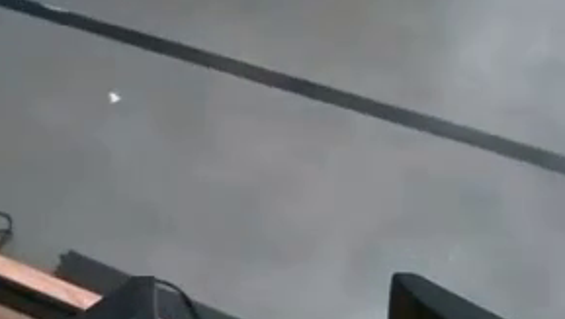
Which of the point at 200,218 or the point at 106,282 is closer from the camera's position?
the point at 106,282

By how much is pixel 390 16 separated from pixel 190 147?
96.6 centimetres

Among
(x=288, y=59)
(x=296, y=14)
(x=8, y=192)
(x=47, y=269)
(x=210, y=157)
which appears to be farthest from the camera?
(x=296, y=14)

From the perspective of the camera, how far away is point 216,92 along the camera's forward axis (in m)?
2.026

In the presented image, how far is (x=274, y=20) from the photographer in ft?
7.555

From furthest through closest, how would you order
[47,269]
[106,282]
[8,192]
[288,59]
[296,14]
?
[296,14] > [288,59] > [8,192] > [47,269] > [106,282]

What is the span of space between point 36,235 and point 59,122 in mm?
416

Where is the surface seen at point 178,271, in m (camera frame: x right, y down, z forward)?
(-0.265, 0.283, 1.582)

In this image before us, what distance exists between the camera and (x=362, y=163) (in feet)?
6.188

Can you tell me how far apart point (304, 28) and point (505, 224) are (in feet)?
3.194

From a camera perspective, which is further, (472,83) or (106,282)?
(472,83)

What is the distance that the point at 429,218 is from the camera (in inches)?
69.90

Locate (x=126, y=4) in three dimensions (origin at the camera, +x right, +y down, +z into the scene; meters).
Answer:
(-0.572, -0.560, 2.290)

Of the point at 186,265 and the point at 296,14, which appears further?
the point at 296,14

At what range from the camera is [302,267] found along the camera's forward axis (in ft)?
5.332

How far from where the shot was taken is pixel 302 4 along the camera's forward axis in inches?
93.69

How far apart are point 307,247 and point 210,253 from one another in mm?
257

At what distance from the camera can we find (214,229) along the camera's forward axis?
1676 mm

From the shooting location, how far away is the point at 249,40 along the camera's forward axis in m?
2.222

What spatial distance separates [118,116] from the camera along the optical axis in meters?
1.919

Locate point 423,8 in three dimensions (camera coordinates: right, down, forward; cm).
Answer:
(51.3, -55.4, 243.5)

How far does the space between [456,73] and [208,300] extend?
119.0 cm

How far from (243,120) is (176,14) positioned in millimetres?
575
